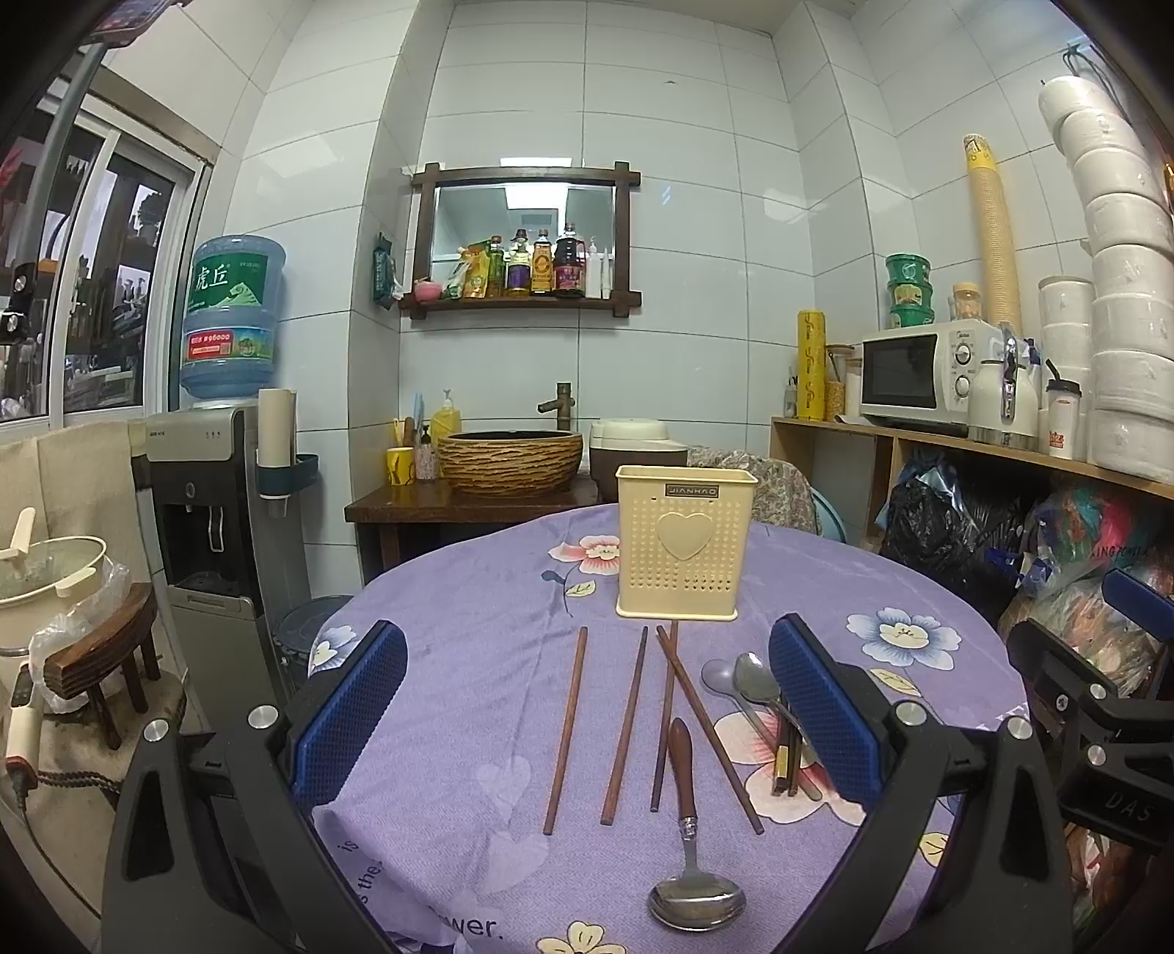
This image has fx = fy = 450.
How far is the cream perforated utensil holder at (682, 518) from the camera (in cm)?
46.5
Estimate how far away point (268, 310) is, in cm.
79.2
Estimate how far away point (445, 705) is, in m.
0.307
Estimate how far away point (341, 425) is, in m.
0.982
